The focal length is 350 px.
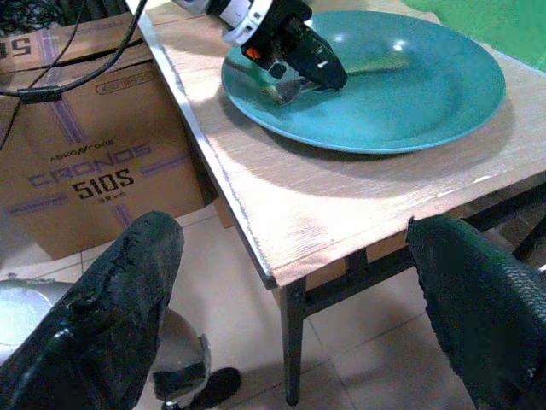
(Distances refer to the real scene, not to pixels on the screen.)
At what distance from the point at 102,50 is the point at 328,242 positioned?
731mm

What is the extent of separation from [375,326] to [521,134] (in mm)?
655

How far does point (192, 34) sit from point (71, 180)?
565 millimetres

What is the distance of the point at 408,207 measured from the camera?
23.0 centimetres

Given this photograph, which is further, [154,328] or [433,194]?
[433,194]

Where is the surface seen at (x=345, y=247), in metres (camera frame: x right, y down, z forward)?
(0.045, 0.027, 0.214)

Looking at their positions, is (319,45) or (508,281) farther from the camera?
(319,45)

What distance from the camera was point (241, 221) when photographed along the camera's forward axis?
0.235 meters

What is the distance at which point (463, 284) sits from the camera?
74 mm

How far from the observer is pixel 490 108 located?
9.80 inches

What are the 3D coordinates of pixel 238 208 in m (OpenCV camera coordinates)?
(-0.024, 0.004, 0.243)

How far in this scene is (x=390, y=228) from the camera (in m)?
0.222

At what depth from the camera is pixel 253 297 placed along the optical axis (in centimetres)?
87.0

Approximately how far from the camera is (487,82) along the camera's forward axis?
0.276 meters

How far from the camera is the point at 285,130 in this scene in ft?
0.826

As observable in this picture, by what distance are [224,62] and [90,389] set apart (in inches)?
11.64

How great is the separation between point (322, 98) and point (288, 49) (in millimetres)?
53

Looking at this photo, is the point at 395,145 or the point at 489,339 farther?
the point at 395,145

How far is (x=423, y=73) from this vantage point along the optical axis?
321 millimetres

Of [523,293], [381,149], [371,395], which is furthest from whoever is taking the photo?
[371,395]

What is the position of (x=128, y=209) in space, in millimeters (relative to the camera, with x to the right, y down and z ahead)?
(-392, 18, 939)

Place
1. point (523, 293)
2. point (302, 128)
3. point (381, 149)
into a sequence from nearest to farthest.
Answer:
point (523, 293) → point (381, 149) → point (302, 128)

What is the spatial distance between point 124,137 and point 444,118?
2.346ft
